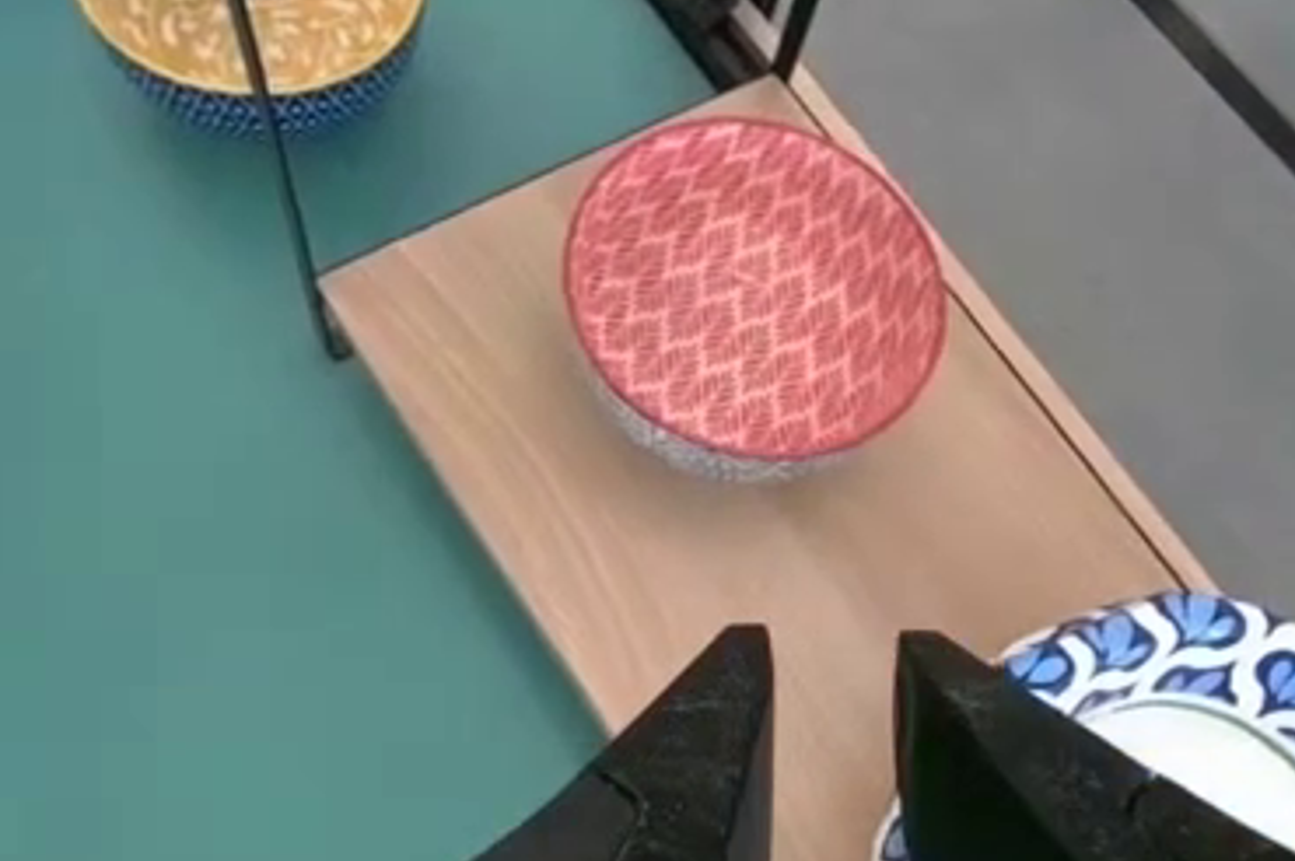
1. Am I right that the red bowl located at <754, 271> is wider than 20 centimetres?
no
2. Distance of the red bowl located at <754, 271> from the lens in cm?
37.7
